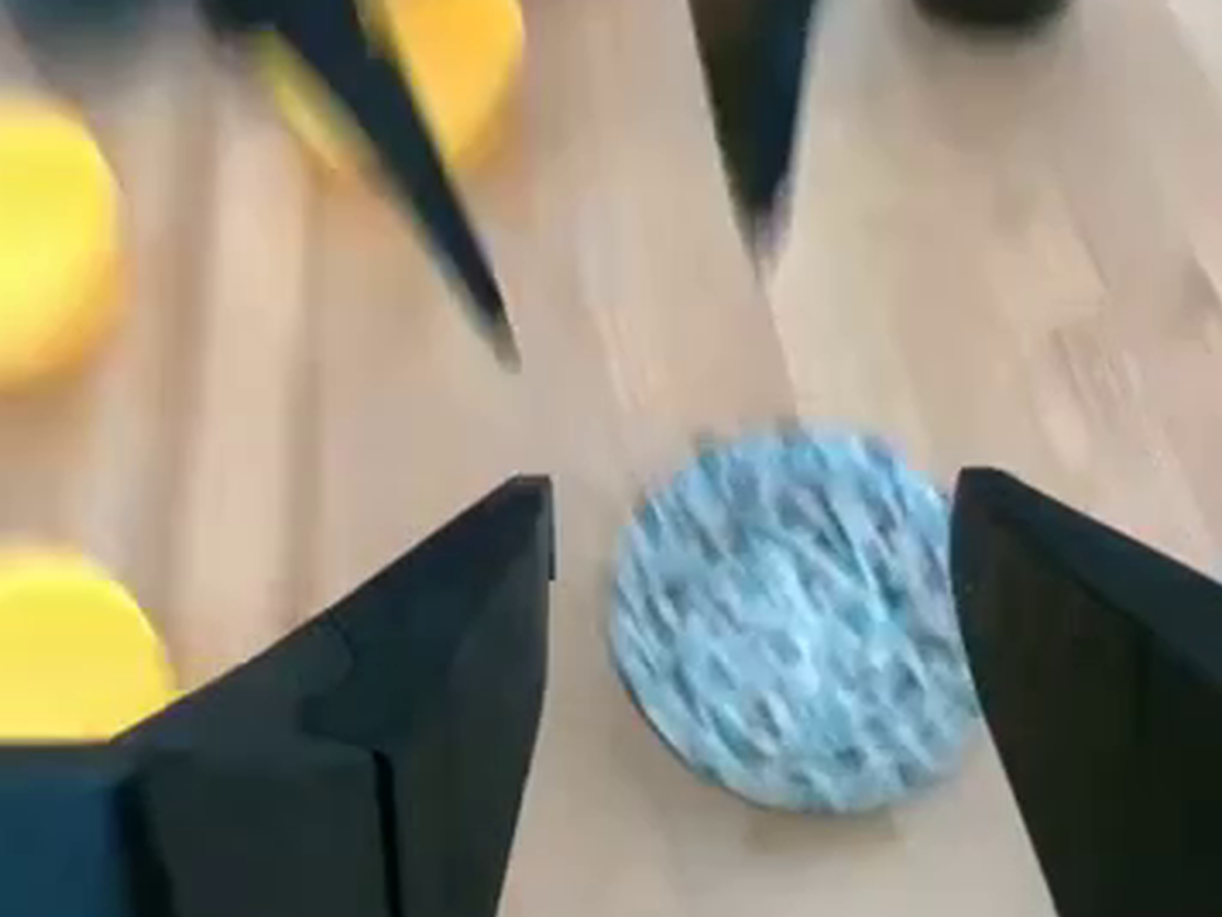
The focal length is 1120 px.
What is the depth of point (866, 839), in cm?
35.0
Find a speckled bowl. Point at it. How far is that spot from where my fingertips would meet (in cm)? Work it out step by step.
Where the fingertips would meet: at (744, 514), depth ≈ 10.9 cm
Speckled bowl: at (787, 650), depth ≈ 36.4 cm
Forward = object depth − fingertip depth = 36.4 − 10.9 = 25.5 cm
Right of the fingertips ≈ 3.9 cm
Down from the fingertips ≈ 8.8 cm
Total distance = √(forward² + right² + down²) = √(25.5² + 3.9² + 8.8²) = 27.3 cm
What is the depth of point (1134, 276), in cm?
47.0
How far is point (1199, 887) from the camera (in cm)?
6.7
